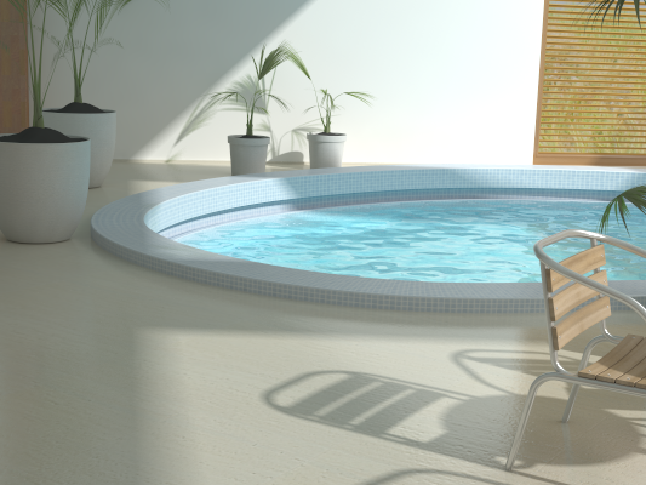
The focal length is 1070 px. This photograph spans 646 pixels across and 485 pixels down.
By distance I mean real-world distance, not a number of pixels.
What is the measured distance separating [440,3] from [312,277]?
6426 millimetres

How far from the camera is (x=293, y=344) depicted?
15.7ft

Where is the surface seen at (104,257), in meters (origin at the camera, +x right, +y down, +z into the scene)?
(-1.30, 0.09, 6.48)

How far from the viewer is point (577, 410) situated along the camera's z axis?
403 centimetres

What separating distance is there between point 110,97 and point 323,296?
615 cm

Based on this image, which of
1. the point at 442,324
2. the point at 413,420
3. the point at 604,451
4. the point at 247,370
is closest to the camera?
the point at 604,451

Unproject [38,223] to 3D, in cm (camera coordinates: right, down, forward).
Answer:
(-176, -12, 671)

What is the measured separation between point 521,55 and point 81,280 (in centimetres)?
716

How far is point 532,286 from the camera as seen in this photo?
571 cm

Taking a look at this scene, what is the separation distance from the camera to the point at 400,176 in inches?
421

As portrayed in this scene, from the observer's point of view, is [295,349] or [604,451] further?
[295,349]

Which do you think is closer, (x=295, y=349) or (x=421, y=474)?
(x=421, y=474)

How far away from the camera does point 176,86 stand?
1111 centimetres

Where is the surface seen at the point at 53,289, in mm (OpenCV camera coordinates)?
(-1402, 244, 5664)

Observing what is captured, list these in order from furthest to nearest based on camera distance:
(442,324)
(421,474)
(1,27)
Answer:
1. (1,27)
2. (442,324)
3. (421,474)

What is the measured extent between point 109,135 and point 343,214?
224 centimetres

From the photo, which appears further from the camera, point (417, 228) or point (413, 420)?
point (417, 228)

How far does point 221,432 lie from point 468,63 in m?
8.54

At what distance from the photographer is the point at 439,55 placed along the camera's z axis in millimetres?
11547

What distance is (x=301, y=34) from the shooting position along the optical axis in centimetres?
1124

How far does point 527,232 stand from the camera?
933 centimetres

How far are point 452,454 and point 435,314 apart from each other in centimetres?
185

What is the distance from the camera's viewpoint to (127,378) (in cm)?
425
